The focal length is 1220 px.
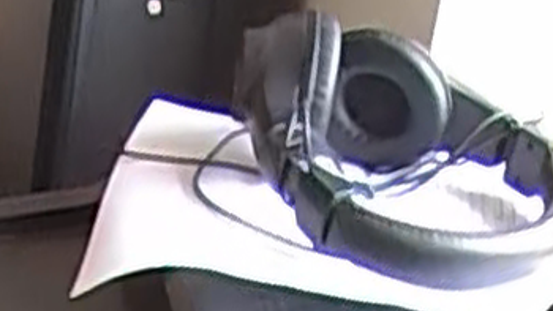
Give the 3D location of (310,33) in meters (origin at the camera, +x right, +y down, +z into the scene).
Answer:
(0.018, -0.065, 0.647)

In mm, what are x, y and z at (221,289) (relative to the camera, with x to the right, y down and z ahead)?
(-25, 62, 571)

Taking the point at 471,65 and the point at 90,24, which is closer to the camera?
the point at 471,65

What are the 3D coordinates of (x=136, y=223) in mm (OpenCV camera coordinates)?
(-73, 36, 640)

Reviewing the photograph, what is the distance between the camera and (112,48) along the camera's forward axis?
45.61 inches

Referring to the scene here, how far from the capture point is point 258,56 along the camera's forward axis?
25.93 inches

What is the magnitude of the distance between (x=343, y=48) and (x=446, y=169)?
9.0 cm

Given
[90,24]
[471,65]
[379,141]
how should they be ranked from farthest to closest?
1. [90,24]
2. [471,65]
3. [379,141]

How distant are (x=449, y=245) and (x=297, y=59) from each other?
0.13 m

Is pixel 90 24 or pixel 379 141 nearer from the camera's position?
pixel 379 141

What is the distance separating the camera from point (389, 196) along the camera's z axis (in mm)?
697

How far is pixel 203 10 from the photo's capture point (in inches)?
44.44

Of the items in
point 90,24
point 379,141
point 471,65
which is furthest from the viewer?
point 90,24

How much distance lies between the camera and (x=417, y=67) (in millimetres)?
698

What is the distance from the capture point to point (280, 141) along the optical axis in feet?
1.97

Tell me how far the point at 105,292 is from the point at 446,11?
13.62 inches

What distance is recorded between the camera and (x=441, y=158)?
694 mm

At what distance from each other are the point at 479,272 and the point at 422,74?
0.14 metres

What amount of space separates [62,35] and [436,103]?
0.56 metres

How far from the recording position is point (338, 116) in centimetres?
72.1

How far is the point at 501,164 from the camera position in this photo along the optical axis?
0.70 metres

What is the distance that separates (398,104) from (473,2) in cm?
15.9
